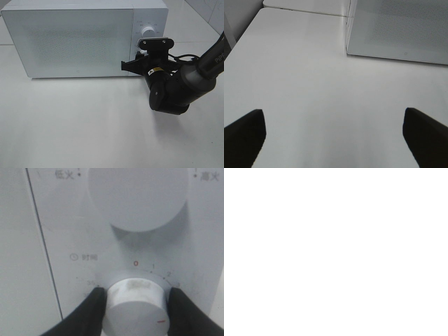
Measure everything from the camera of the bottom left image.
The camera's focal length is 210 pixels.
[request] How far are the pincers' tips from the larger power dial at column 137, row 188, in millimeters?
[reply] 69 millimeters
